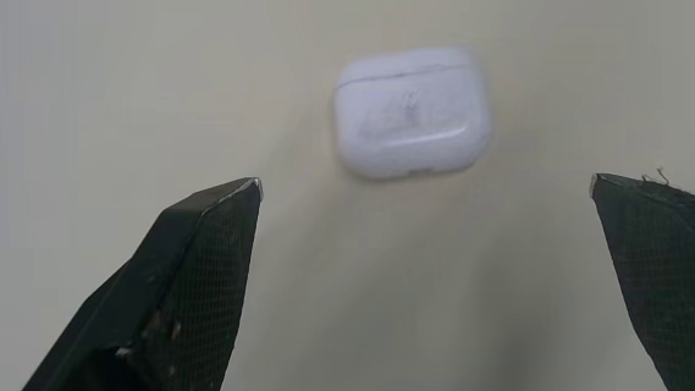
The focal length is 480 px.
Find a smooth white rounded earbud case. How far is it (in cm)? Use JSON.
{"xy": [411, 108], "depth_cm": 14.5}
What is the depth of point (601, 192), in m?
0.097
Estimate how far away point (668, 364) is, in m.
0.074
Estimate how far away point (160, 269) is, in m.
0.062
